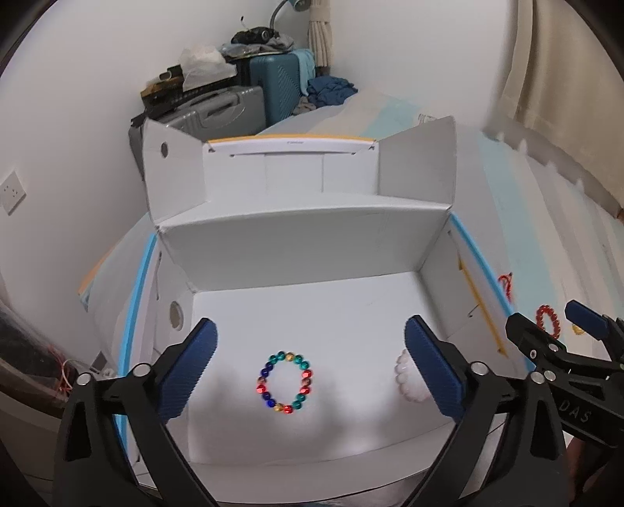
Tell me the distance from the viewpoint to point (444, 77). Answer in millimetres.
742 millimetres
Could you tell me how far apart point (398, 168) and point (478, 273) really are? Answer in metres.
0.240 metres
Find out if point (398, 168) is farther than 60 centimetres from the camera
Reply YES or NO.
NO
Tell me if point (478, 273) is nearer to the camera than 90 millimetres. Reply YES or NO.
NO
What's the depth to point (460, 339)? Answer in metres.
0.237 metres
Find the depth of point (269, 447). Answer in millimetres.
182 millimetres
